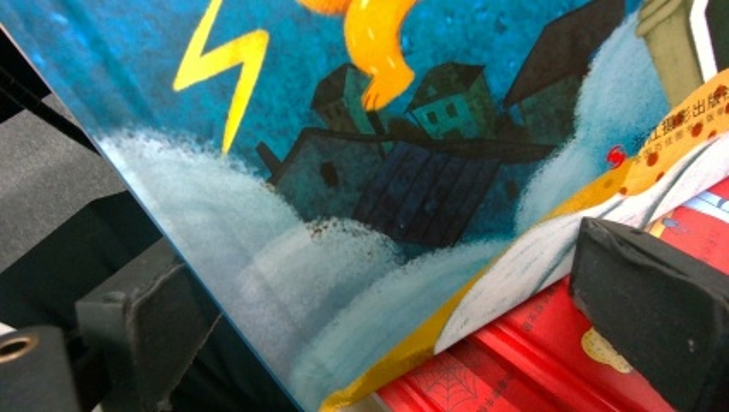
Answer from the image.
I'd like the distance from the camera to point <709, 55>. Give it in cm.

It's roughly 8.1 cm from the lens.

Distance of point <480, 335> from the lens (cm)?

9.9 cm or so.

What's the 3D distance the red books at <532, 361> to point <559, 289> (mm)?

~20 mm

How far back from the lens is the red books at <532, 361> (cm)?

The camera is 9.3 cm from the red books at <532, 361>.

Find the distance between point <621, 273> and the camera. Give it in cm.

Somewhere near 7.0 cm.

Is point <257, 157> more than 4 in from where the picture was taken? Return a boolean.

false

